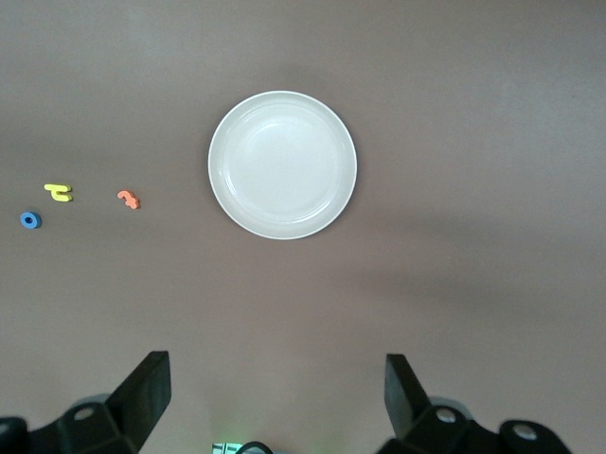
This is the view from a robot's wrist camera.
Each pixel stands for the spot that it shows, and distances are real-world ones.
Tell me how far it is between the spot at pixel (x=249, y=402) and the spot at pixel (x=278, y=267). distance from the spot at pixel (x=249, y=402) to the spot at pixel (x=278, y=267) is roughly 10.3 inches
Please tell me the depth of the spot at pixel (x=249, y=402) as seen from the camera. The distance from the camera to the spot at pixel (x=249, y=402) is 25.0 inches.
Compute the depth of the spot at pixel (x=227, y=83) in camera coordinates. The camera depth at the spot at pixel (x=227, y=83) is 19.1 inches.
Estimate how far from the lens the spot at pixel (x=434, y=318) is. Measured from the camera, the spot at pixel (x=434, y=318) is 22.7 inches away.
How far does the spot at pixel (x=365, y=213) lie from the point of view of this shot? Relative to the camera, the spot at pixel (x=365, y=213) sits at a depth of 20.9 inches.
